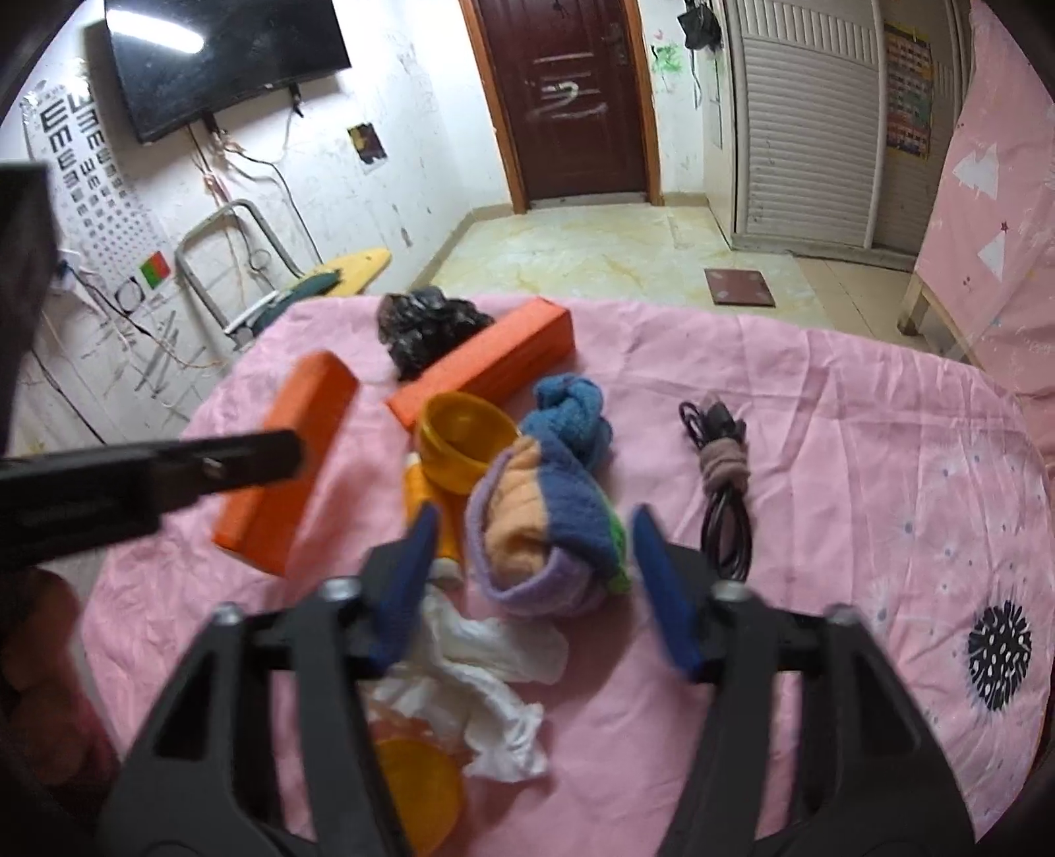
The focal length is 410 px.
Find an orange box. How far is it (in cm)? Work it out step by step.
Position in the image: (511, 352)
Opposite edges: (466, 341), (507, 399)
Span in the image = √((507 − 466)² + (399 − 341)²) = 71 px
Real span ≈ 3.3 cm
Distance from the camera = focal length × real span / span in the image = 410 × 3.3 / 71 = 19.1 cm
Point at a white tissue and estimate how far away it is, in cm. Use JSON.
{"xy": [459, 664], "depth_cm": 9.7}
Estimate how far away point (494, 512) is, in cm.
11.1
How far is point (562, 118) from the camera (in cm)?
186.9
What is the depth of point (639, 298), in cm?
151.6
